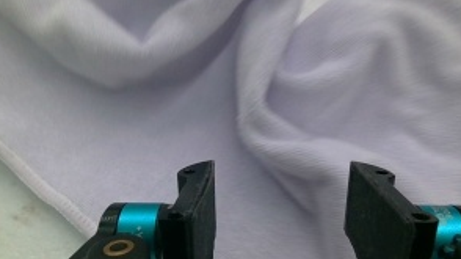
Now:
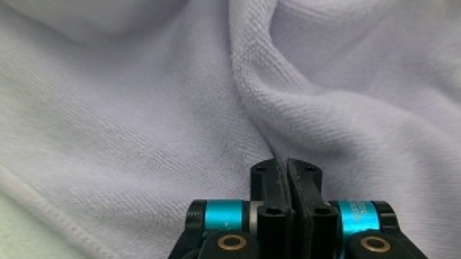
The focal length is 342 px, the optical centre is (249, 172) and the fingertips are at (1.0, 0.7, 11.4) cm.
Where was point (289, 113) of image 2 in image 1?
[285, 154]
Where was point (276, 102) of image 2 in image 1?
[274, 147]
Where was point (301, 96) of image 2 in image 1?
[294, 142]
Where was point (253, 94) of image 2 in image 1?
[255, 144]
